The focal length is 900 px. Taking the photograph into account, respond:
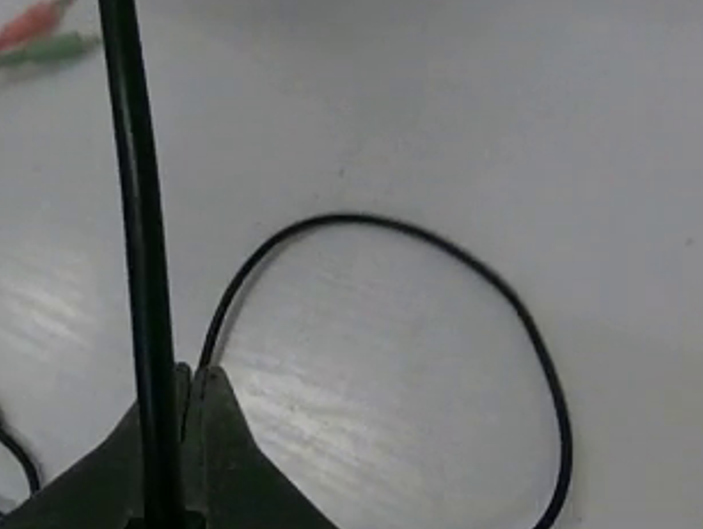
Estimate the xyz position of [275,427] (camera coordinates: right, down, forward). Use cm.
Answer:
(-2.4, 5.0, 27.8)

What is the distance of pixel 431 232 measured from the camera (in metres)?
0.293

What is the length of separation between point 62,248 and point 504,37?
6.59 inches

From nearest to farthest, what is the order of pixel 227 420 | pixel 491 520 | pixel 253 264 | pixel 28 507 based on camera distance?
pixel 28 507 < pixel 227 420 < pixel 491 520 < pixel 253 264

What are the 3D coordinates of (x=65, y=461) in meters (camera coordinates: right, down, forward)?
(-0.093, 0.064, 0.281)

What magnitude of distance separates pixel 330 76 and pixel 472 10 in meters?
0.053

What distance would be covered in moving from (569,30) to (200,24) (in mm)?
129

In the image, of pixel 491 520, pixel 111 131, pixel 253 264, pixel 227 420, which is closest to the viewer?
pixel 227 420

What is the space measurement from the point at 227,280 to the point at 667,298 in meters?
0.134

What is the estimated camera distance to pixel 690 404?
0.268m

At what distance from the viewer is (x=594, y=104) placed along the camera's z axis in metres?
0.301

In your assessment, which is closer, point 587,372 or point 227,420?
point 227,420

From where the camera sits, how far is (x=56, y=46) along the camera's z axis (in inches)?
13.04

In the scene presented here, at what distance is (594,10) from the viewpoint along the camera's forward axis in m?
0.312

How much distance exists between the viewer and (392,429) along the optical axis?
27.4 centimetres

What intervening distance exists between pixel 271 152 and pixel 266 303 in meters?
0.054

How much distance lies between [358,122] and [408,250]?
0.049 meters

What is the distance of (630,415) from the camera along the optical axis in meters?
0.269

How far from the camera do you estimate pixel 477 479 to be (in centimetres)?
26.7

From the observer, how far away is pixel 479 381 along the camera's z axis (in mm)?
276

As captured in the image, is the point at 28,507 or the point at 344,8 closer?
the point at 28,507

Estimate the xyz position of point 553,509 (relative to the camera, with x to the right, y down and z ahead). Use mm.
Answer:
(56, 69, 261)

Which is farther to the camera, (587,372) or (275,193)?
(275,193)
